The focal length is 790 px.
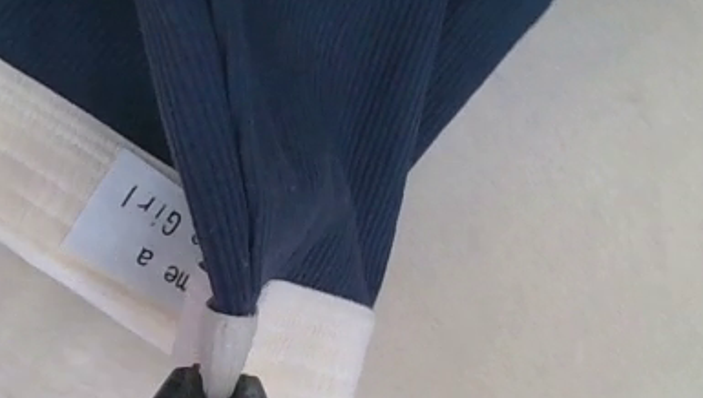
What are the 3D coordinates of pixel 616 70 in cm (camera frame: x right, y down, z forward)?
(7.3, -3.6, 23.5)

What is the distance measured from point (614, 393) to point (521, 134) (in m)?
0.105

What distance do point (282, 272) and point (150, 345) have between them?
54mm

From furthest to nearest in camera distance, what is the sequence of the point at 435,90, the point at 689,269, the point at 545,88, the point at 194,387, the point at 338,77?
the point at 689,269, the point at 545,88, the point at 435,90, the point at 338,77, the point at 194,387

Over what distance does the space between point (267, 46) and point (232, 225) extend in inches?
1.78

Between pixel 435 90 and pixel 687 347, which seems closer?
pixel 435 90

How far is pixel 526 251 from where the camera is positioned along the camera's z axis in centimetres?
24.4

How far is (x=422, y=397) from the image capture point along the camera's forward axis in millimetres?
248

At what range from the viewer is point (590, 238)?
0.250 meters

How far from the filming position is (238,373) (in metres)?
0.136

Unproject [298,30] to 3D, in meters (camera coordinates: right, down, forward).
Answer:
(-0.012, -0.036, 0.174)

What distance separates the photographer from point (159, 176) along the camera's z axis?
0.189 m

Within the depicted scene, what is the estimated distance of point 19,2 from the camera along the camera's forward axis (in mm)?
170

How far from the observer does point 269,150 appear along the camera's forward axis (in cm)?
15.7

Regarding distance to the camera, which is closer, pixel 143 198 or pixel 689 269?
pixel 143 198

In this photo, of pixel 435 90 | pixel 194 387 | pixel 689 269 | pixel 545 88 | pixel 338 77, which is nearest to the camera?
pixel 194 387

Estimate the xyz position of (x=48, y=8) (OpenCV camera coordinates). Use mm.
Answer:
(-68, -43, 172)

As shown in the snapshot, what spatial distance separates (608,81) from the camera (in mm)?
235

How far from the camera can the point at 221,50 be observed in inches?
5.86

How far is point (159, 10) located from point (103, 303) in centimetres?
8.6

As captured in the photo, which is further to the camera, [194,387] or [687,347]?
[687,347]

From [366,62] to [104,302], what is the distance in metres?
0.089
